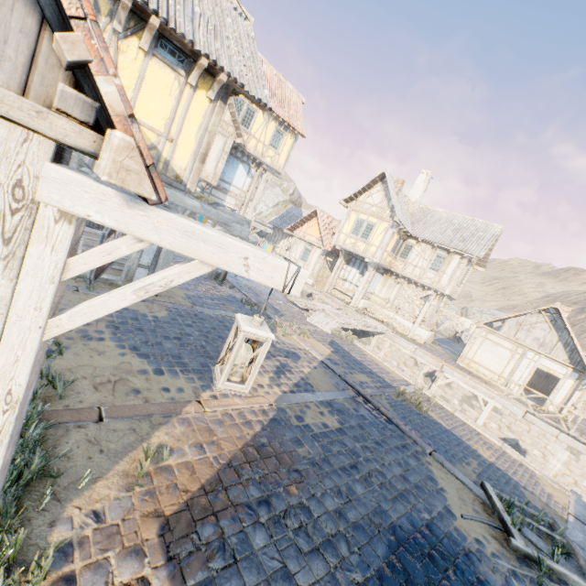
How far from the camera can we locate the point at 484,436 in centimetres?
924

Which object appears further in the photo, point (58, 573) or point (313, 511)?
point (313, 511)

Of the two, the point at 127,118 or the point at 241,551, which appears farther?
the point at 241,551

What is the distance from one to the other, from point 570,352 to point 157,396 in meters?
22.1

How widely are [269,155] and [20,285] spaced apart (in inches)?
839

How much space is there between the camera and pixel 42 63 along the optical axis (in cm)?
128

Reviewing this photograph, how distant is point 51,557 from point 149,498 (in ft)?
3.18

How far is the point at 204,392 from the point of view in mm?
5141

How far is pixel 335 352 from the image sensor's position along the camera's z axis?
1064 centimetres

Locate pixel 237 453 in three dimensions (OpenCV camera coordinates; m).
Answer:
(-0.79, 2.28, 4.16)

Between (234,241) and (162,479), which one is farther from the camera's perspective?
(162,479)

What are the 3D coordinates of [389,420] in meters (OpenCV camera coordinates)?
(2.39, 3.17, 7.26)

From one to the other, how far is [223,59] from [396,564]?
32.8 feet

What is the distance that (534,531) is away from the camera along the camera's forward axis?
18.3 ft

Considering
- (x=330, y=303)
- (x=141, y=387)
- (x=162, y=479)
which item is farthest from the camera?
(x=330, y=303)

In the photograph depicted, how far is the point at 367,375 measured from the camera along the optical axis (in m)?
9.71

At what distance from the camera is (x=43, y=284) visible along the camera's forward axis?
1.55m

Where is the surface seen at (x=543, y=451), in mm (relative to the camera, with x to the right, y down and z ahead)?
(12500, 7929, 14625)

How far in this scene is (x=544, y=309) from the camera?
703 inches

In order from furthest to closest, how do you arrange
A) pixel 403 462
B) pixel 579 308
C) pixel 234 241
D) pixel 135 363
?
pixel 579 308
pixel 403 462
pixel 135 363
pixel 234 241

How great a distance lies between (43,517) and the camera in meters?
2.54

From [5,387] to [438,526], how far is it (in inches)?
225

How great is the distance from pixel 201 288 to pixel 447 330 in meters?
35.4
